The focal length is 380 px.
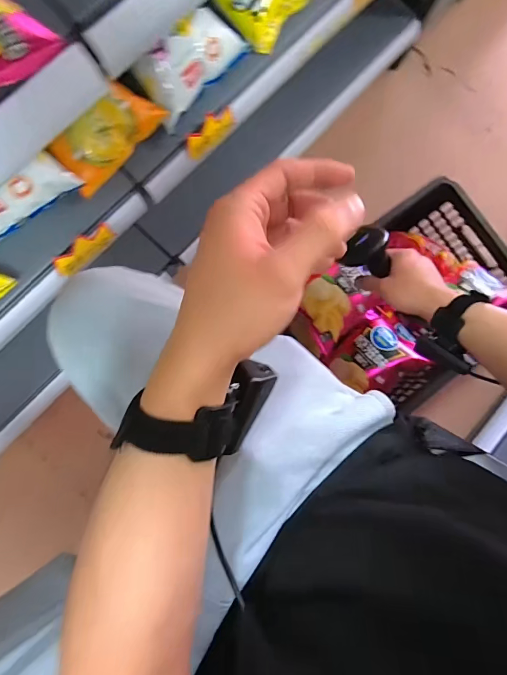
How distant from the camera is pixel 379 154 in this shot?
135.4 cm

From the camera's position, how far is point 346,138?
51.85 inches

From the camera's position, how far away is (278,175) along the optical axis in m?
0.224

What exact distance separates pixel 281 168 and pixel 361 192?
1.359 meters

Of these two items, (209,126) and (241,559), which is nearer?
(241,559)

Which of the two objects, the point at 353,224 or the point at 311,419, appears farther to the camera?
the point at 311,419

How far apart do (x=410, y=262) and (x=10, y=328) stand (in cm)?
56.7

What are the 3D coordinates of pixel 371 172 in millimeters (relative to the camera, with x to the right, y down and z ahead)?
(429, -601, 1392)

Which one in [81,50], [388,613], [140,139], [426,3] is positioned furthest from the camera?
[426,3]

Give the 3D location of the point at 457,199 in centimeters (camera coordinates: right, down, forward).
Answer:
(44.4, -30.0, 83.9)

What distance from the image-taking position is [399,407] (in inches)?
30.50

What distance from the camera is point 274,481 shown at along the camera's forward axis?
1.084ft

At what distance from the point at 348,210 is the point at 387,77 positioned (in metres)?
1.334

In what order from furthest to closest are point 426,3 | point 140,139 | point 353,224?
point 426,3
point 140,139
point 353,224

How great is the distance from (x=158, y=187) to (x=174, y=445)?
1.525 ft

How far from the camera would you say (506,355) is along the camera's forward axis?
15.28 inches

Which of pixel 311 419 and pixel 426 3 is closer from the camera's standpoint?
pixel 311 419

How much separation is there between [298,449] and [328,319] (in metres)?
0.372

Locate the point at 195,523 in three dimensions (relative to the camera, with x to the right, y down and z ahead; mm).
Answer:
(-38, 121, 248)

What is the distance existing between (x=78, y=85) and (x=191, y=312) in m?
0.271

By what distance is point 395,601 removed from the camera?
246 millimetres

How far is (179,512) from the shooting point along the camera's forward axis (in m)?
0.235

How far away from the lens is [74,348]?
1.237ft
